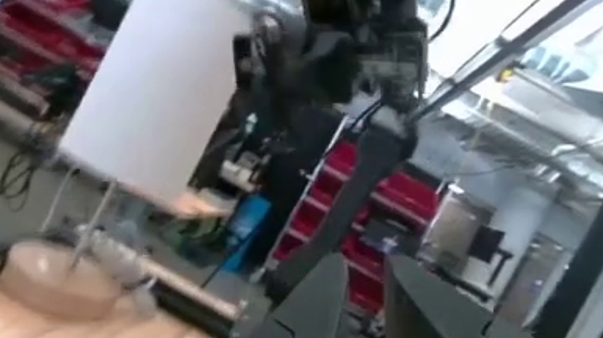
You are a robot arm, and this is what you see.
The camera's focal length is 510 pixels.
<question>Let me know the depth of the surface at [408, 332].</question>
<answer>Roughly 0.08 metres.</answer>
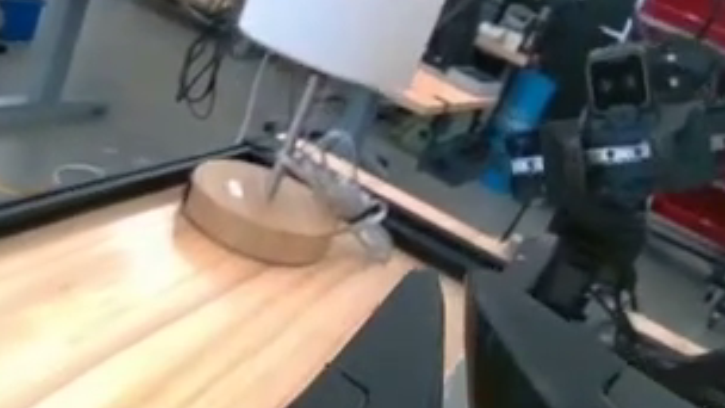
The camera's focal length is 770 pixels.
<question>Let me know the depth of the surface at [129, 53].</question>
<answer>Roughly 4.06 metres.</answer>
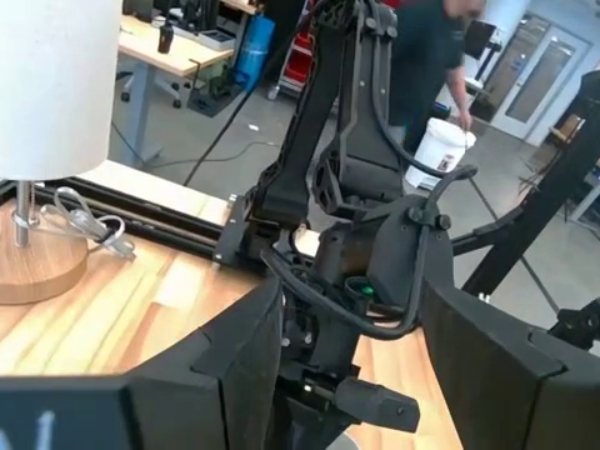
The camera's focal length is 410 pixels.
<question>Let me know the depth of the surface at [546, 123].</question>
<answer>Roughly 5.01 metres.</answer>
